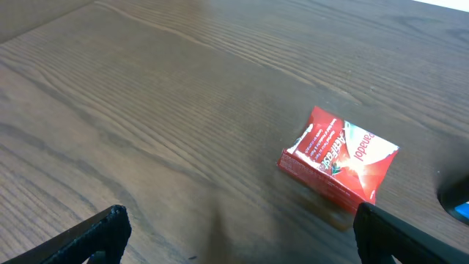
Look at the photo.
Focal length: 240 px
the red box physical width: 7.5 cm
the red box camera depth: 20.3 cm
